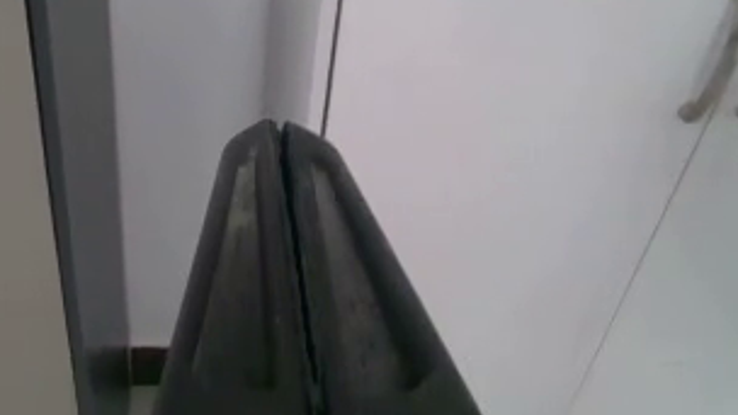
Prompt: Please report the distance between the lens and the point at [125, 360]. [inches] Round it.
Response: 39

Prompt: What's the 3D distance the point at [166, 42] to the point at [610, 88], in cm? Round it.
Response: 44

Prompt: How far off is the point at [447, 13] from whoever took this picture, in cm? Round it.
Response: 50

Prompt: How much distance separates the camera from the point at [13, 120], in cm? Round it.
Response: 50

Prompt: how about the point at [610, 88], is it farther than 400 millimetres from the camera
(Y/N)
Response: Y

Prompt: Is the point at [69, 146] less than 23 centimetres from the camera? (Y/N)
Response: N

